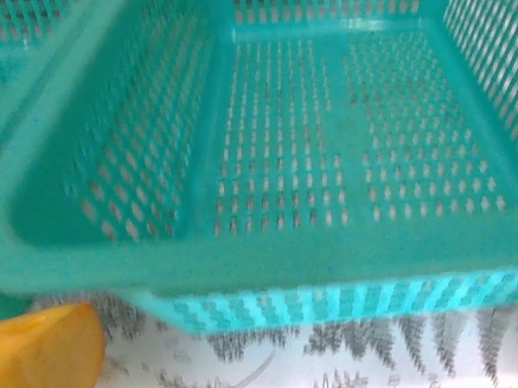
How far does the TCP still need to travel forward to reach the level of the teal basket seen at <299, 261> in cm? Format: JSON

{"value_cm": 2.7}

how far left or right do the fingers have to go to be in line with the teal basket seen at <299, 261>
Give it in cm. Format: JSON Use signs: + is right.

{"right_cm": -0.8}

